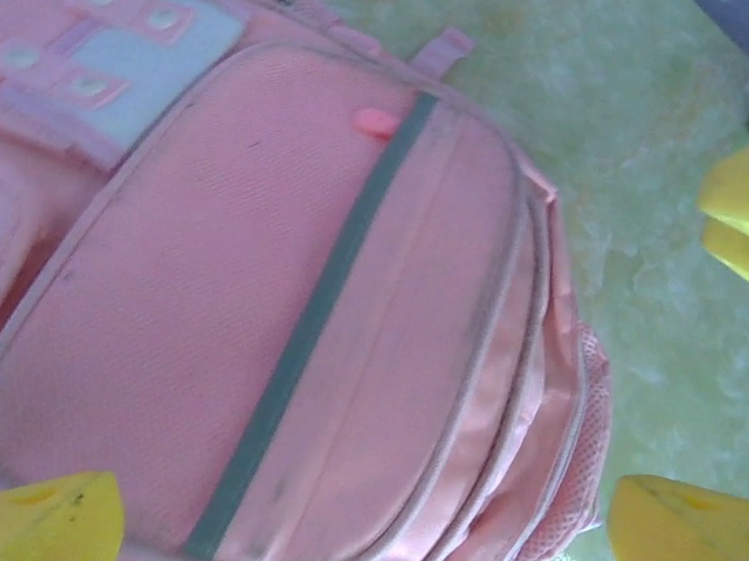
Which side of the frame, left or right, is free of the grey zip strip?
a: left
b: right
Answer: b
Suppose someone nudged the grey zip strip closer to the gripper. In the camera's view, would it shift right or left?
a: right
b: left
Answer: a
